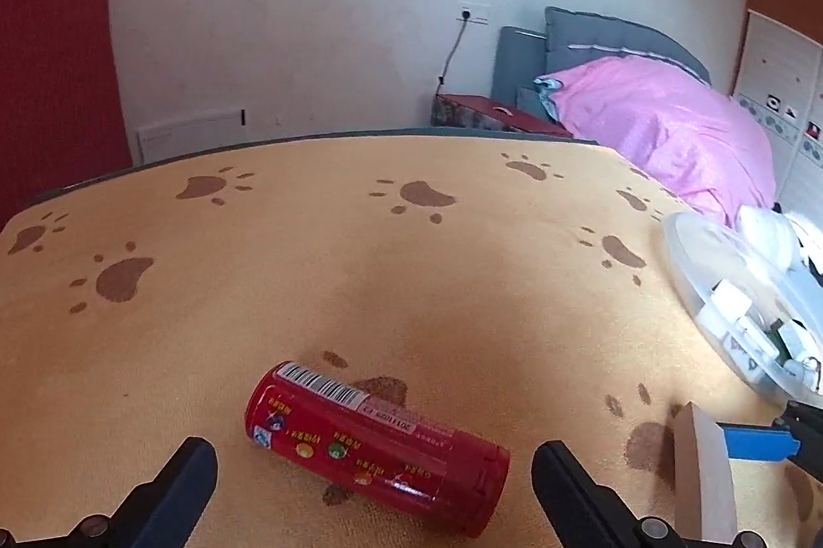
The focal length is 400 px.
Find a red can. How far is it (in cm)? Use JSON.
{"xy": [435, 472], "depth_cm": 11.8}
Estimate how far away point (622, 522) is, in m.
0.068
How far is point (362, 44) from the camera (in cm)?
124.8
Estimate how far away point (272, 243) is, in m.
0.237
